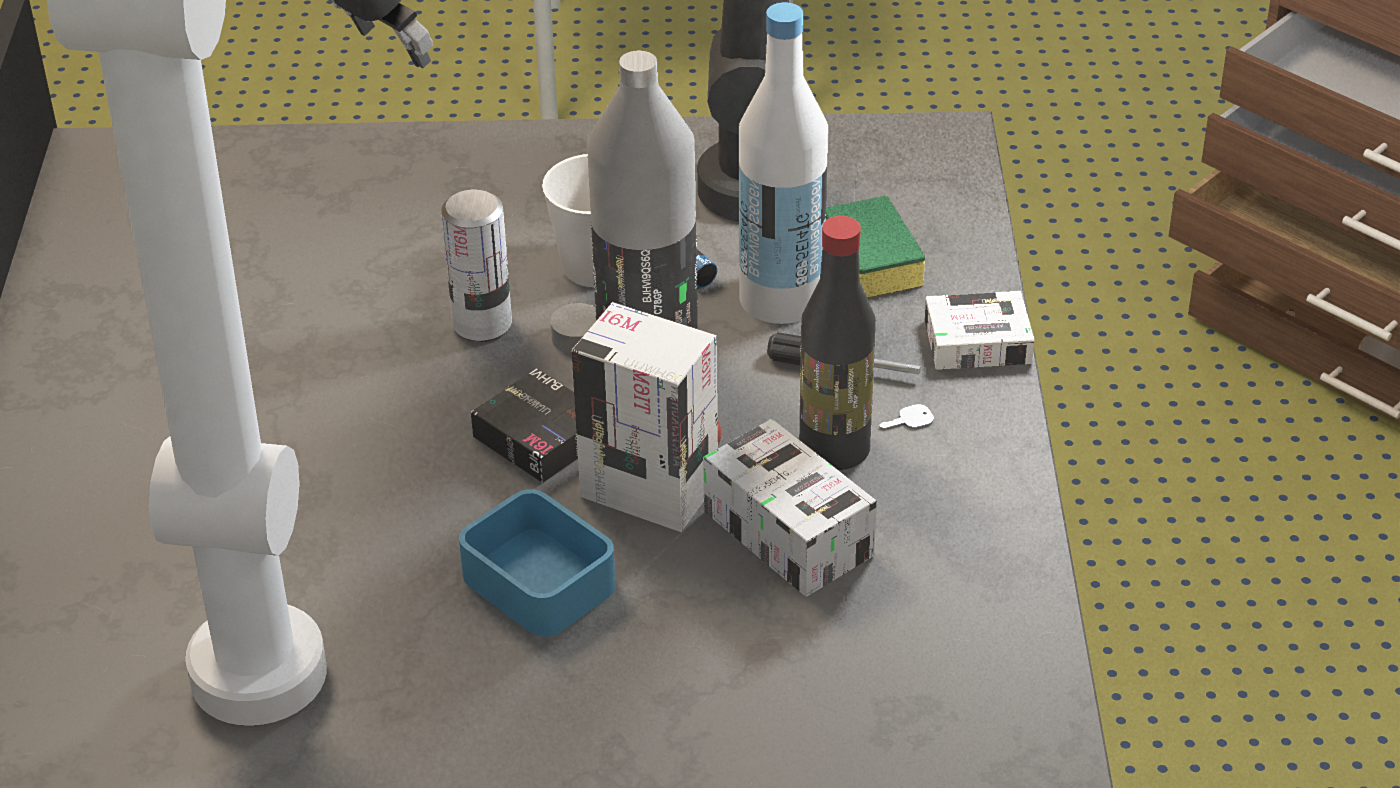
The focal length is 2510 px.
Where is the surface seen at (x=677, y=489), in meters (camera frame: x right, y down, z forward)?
(-0.018, 0.076, 2.007)

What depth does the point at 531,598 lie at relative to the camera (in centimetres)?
192.7

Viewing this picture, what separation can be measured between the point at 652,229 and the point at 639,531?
0.812 ft

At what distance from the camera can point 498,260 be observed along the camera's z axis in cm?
217.2

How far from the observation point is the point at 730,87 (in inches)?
88.95

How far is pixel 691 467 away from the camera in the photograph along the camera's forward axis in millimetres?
2014

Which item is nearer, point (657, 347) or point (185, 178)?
point (185, 178)

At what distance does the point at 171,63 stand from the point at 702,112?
261.7cm

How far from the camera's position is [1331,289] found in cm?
335.0

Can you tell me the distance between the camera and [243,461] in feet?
5.738

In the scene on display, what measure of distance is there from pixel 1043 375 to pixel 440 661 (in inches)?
72.08

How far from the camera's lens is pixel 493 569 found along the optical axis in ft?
6.392

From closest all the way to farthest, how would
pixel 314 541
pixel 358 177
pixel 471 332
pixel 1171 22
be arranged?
1. pixel 314 541
2. pixel 471 332
3. pixel 358 177
4. pixel 1171 22

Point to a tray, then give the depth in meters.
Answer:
(537,562), 2.009 meters

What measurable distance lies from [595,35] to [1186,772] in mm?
1823

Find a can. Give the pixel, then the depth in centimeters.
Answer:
(477,265), 216.3 centimeters

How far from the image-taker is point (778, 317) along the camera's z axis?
223.4 centimetres

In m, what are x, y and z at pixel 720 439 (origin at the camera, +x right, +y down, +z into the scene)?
(0.017, 0.038, 2.096)

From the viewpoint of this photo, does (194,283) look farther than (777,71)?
No
